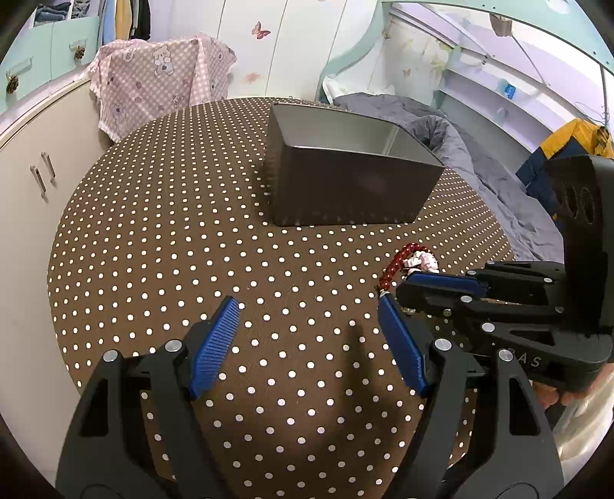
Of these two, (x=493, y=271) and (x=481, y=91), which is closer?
(x=493, y=271)

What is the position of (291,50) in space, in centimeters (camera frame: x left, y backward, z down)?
(11.2, -122.9, -125.8)

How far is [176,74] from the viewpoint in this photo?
2.067 feet

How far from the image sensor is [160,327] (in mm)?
106

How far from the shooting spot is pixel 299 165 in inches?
5.58

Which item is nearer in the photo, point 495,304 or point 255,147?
point 495,304

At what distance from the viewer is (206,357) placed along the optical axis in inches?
2.82

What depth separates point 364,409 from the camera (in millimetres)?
99

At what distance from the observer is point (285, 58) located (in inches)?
50.18

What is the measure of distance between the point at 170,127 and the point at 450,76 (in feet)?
7.497

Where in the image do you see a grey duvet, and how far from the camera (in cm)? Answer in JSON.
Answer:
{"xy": [461, 154], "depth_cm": 80.7}

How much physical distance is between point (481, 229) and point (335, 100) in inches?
54.56

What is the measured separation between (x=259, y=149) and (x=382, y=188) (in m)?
0.152

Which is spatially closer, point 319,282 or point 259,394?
point 259,394

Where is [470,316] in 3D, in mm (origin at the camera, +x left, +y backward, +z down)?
(-84, -96, 41)

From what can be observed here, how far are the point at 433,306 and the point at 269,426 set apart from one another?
0.110m

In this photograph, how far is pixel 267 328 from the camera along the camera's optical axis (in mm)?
123

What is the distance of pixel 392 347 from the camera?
0.090 metres
